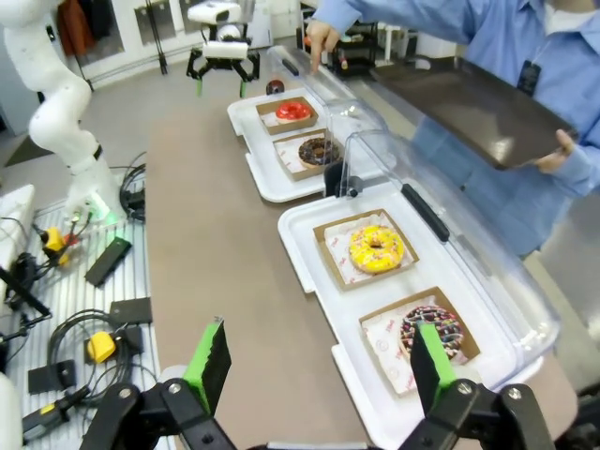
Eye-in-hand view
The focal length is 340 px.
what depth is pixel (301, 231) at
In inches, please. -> 24.2 inches.
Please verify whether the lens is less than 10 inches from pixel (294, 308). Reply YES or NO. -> NO.
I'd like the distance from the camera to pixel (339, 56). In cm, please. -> 294.0 centimeters.
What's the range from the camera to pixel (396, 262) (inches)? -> 21.0 inches.
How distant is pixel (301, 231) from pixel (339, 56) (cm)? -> 289.9 centimeters.
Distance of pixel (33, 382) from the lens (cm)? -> 54.6 centimeters.
